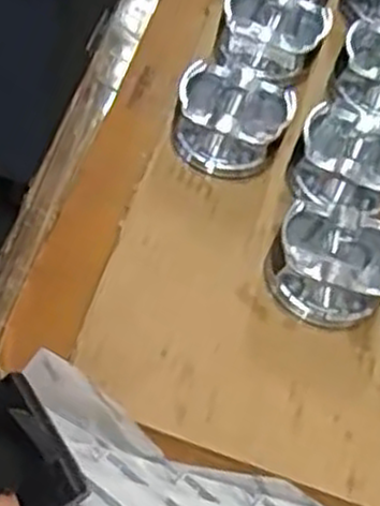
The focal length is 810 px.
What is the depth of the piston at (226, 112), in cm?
59.8
